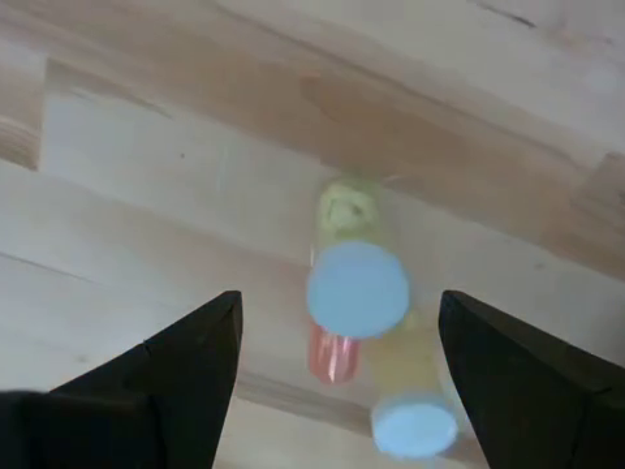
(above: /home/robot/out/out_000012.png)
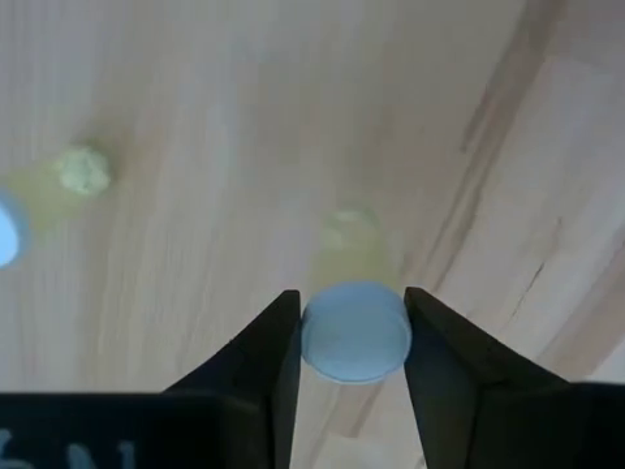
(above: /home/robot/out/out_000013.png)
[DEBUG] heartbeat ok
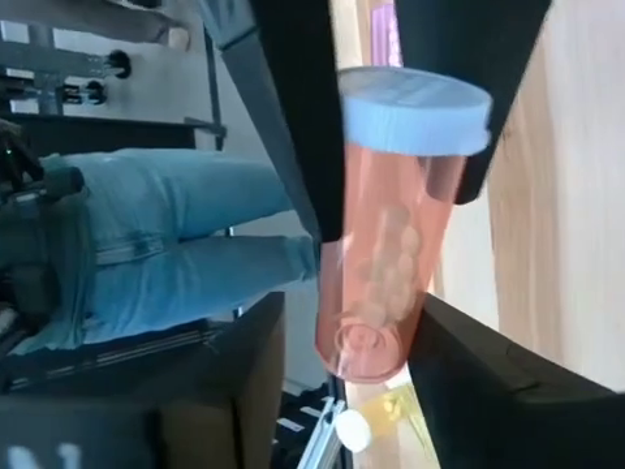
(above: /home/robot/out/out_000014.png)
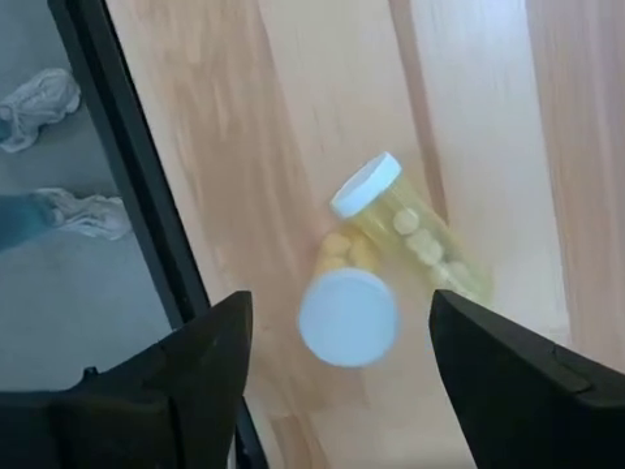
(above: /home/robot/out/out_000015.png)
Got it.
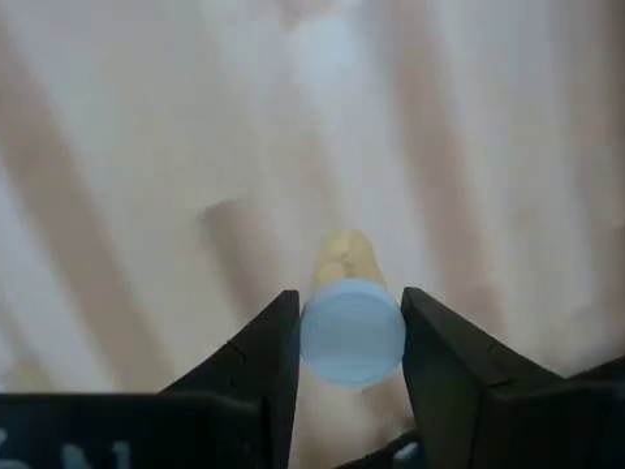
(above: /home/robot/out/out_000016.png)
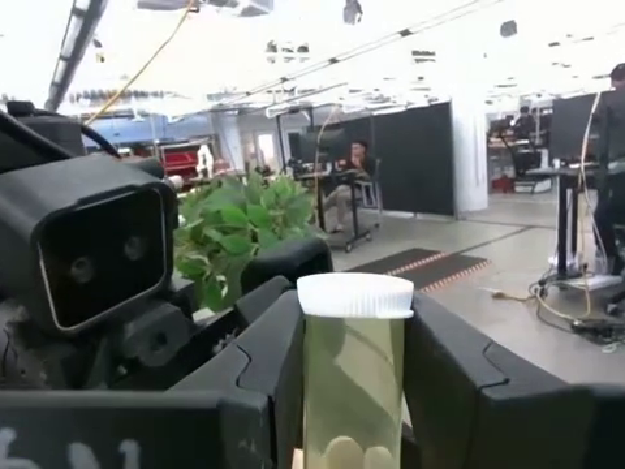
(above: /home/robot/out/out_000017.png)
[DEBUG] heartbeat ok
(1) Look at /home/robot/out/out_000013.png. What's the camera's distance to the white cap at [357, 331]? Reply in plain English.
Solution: The image puts the white cap at [357, 331] at a depth of 92 millimetres.
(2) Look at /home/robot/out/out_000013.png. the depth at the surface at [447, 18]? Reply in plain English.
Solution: Looking through the camera, the surface at [447, 18] is about 140 millimetres away.
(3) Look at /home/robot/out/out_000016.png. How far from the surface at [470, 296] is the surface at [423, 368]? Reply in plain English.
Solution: The Euclidean distance from the surface at [423, 368] to the surface at [470, 296] measures 235 millimetres.
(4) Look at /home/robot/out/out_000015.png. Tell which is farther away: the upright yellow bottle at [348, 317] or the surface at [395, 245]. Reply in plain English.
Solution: Of the pair the upright yellow bottle at [348, 317] and the surface at [395, 245], the one farther out is the surface at [395, 245].
